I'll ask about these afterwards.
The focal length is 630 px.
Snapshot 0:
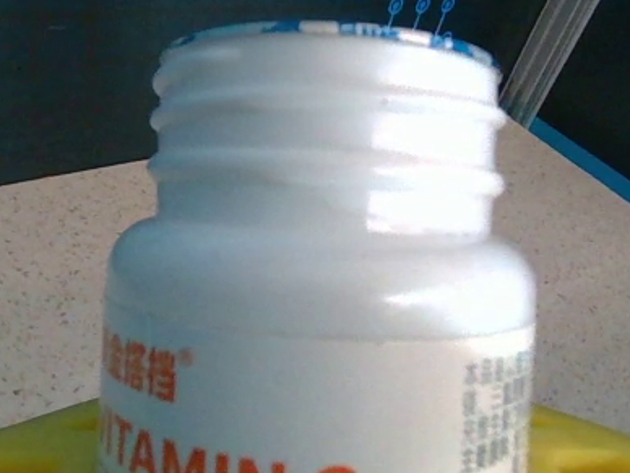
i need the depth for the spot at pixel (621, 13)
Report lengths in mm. approximately 687 mm
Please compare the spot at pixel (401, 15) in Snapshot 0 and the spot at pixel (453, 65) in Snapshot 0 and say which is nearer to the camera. the spot at pixel (453, 65) in Snapshot 0
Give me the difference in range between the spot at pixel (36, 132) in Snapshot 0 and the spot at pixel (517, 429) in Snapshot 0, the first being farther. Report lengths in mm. approximately 363 mm
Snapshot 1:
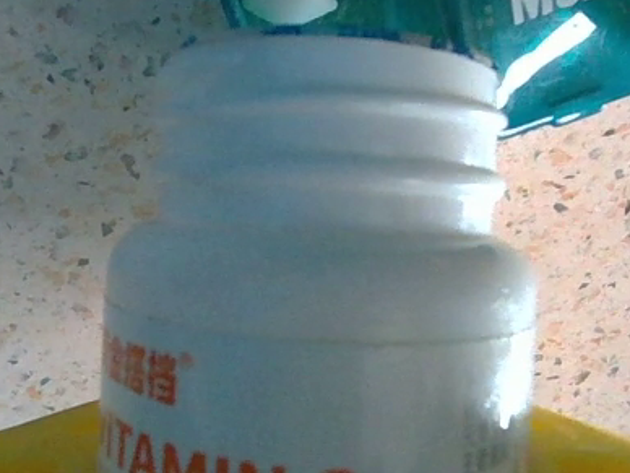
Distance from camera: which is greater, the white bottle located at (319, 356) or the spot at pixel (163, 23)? the spot at pixel (163, 23)
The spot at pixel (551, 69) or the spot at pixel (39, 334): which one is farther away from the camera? the spot at pixel (39, 334)
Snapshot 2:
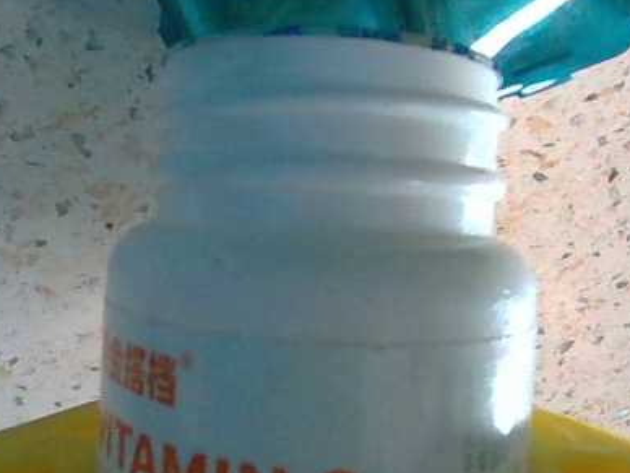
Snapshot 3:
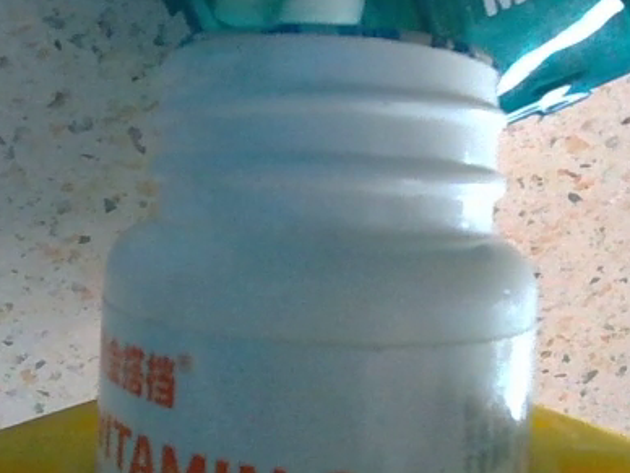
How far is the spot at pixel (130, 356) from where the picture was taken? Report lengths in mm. approximately 51 mm
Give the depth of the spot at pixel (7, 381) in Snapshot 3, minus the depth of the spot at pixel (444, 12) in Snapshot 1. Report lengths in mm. 48 mm
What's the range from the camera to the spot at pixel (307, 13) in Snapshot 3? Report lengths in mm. approximately 74 mm
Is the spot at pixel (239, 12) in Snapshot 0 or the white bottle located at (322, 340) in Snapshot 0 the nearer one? the white bottle located at (322, 340) in Snapshot 0
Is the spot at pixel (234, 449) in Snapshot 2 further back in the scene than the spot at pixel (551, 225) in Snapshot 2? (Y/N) N
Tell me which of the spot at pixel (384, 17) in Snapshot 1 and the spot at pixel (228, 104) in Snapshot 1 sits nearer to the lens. the spot at pixel (228, 104) in Snapshot 1
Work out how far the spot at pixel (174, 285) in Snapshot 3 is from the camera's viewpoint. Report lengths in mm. approximately 48 mm
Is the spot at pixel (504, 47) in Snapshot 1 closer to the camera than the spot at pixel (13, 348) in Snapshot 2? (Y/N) Y
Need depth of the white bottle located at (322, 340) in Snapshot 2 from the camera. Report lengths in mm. approximately 47 mm
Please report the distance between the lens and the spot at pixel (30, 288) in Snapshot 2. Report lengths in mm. approximately 119 mm
